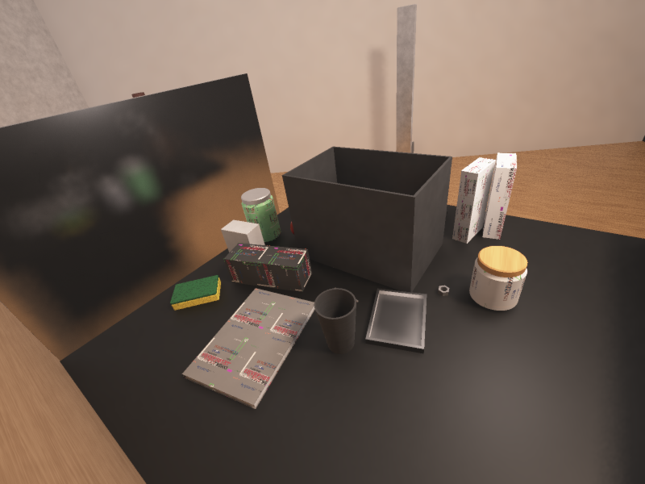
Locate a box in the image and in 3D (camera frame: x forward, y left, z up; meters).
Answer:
[269, 266], at (0.653, 0.114, -0.053)

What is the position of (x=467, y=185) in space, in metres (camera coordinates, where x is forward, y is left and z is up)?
(0.665, -0.318, 0.123)

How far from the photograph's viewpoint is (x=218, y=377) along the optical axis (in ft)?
1.658

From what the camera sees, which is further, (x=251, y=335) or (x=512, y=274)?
(x=251, y=335)

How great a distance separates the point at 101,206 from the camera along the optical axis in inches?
33.22

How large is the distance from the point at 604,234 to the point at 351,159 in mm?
613

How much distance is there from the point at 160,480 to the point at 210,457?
0.066 meters

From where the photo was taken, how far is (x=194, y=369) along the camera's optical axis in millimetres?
524

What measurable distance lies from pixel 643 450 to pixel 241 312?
61.9 cm

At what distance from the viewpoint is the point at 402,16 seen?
7.431 ft

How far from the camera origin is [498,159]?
2.233 ft

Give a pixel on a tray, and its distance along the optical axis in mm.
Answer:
[398,320], 566 mm

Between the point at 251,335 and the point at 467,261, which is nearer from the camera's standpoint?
the point at 251,335

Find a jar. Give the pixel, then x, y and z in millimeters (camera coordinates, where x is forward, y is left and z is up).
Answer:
[498, 277], at (519, -302, -61)

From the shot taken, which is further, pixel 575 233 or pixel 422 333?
pixel 575 233

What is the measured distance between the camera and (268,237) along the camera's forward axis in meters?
0.843

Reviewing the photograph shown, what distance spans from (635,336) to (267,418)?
59.3 cm

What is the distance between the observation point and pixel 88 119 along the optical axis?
30.49 inches

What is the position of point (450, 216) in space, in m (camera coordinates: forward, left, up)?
(0.846, -0.357, 0.071)

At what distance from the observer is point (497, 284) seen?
52.2 centimetres
